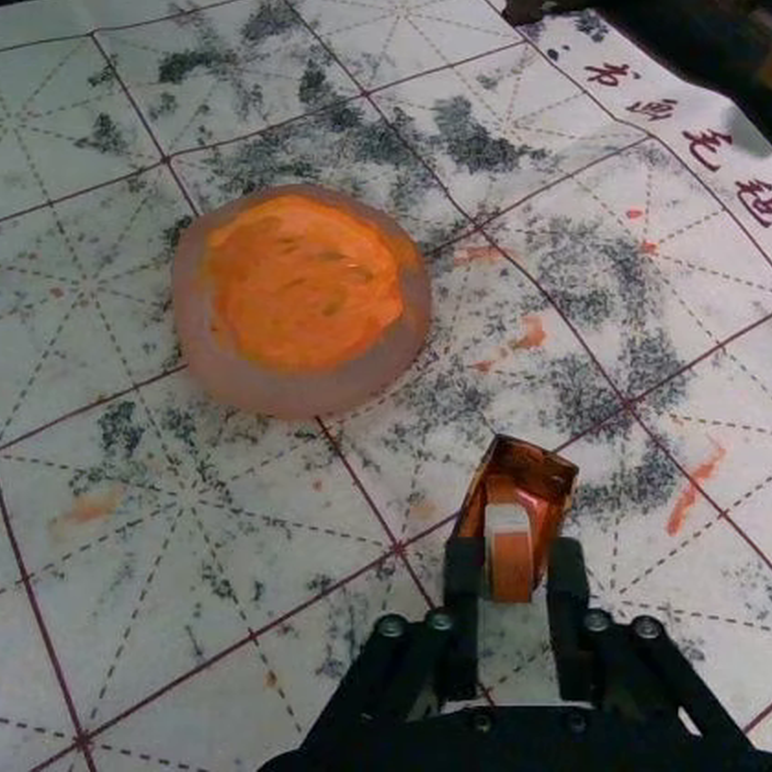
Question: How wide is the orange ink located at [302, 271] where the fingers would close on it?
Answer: ~3.1 inches

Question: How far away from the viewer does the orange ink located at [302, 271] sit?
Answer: ~10.7 inches

